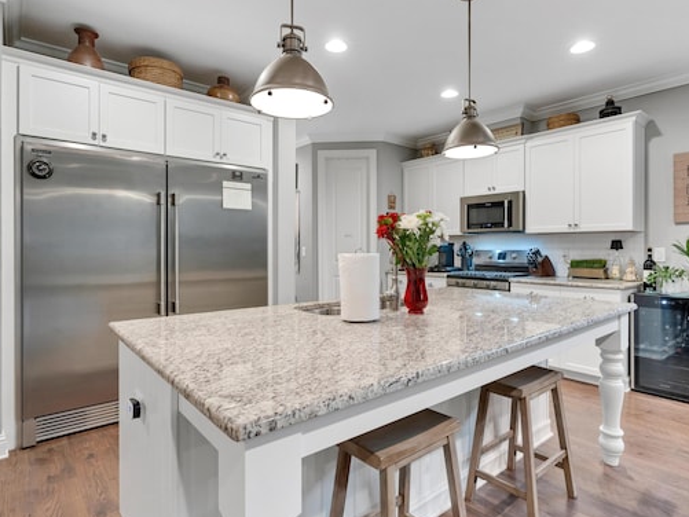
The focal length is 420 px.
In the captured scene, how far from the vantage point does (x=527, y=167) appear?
4.10 m

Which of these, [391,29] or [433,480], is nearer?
[433,480]

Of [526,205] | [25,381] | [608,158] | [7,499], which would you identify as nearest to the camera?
[7,499]

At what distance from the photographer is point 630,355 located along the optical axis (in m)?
3.32

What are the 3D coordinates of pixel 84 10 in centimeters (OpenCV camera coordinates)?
(-152, -145, 242)

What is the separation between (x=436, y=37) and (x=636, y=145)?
199 centimetres

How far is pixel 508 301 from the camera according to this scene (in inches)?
85.0

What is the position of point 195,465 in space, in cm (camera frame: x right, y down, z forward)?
(-41, 57, 118)

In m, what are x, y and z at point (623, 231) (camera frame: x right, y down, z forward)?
(2.43, -0.24, 3.59)

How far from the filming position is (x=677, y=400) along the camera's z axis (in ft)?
10.1

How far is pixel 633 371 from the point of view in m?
3.31

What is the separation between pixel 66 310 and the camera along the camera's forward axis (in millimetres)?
2514

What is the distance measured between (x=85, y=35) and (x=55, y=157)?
2.74 ft

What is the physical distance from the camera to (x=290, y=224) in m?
3.48

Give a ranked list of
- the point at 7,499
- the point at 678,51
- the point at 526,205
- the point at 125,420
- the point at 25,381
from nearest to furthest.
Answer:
the point at 125,420, the point at 7,499, the point at 25,381, the point at 678,51, the point at 526,205

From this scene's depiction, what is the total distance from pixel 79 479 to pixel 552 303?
2518 mm

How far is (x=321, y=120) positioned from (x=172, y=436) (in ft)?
13.2

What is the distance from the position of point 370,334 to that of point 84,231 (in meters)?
2.05

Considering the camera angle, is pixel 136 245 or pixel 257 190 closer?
pixel 136 245

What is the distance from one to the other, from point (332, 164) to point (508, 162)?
210 centimetres

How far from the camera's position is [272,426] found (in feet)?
2.47

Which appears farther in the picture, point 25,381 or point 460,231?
point 460,231

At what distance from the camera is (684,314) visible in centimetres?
307
